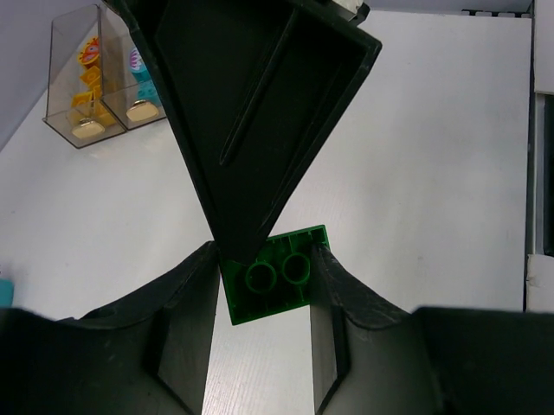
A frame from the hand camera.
Determine the distance from the surface at (191, 155) to the surface at (124, 302). Reply in plain English.
Approximately 46mm.
Determine the distance from the surface at (325, 243) to the surface at (338, 67). Reply in plain English.
Approximately 72mm.
Determine the distance from the surface at (473, 176) to the surface at (231, 373). Reply in plain English.
Approximately 327mm.
